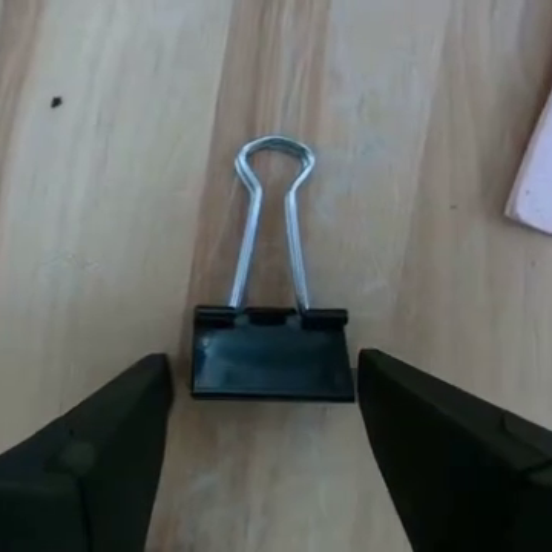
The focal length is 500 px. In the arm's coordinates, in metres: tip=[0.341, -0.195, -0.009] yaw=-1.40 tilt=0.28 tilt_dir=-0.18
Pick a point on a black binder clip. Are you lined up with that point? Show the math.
Black binder clip: at (270, 350)
Where the gripper would land: (256, 367)
Error right in the image: about 0.001 m
Error up in the image: about 0.006 m
Image right, in the arm's axes = (cos(yaw), sin(yaw)) = (cos(-1.40), sin(-1.40)) = (0.170, -0.985)
Image up, in the arm's axes = (-sin(yaw), cos(yaw)) = (0.985, 0.170)
Move = error right * image right + error up * image up = 0.001 * (0.170, -0.985) + 0.006 * (0.985, 0.170) = (0.006, 0.000) m
Goal = tip + move = (0.341, -0.195) + (0.006, 0.000) = (0.347, -0.195) m
Distance to move = sqrt(0.006^2 + 0.000^2) = 0.006 m
Lined up (within 0.02 m)? 0.006 < 0.02, so yes
